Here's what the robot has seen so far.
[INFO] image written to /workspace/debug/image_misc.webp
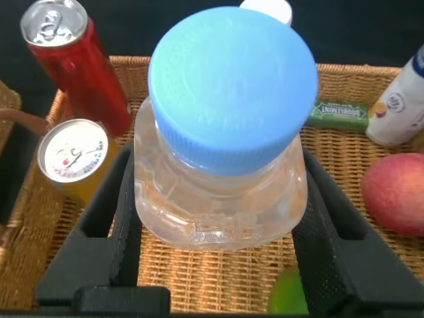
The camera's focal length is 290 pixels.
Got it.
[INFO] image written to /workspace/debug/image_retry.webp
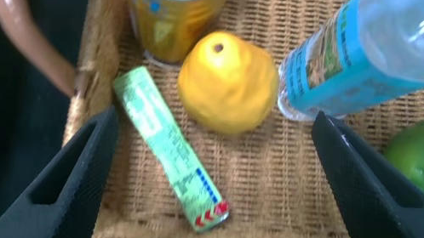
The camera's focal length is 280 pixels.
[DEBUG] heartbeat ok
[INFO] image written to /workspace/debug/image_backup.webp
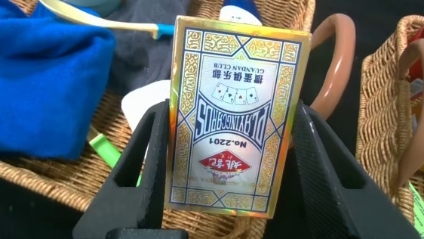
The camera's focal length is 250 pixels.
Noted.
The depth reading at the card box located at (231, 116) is 0.123 m.
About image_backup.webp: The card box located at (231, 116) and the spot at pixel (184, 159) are 0.034 m apart.
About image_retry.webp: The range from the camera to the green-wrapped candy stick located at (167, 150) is 0.197 m.
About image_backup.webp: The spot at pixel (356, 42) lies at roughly 0.334 m from the camera.
